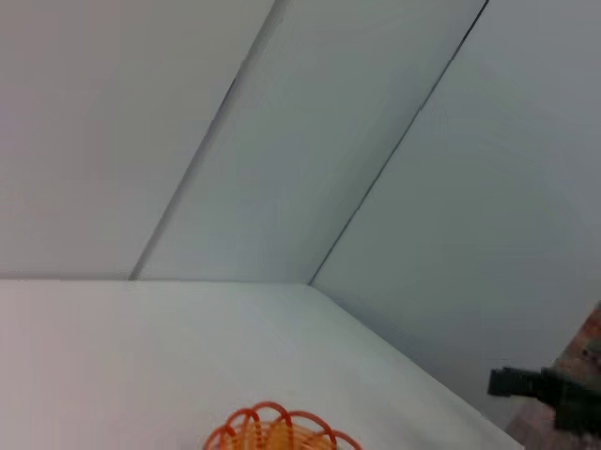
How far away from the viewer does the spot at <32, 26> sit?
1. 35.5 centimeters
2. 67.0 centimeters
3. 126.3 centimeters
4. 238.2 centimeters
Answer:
1.
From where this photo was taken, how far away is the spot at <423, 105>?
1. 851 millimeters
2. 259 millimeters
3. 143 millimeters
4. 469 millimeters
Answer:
1.
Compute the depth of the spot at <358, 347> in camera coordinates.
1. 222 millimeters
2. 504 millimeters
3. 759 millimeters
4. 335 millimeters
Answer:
3.
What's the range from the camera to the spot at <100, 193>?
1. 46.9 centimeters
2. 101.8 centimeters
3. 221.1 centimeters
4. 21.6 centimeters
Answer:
1.
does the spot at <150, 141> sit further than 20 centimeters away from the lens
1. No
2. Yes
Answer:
2.
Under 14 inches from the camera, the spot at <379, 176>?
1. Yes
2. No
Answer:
2.
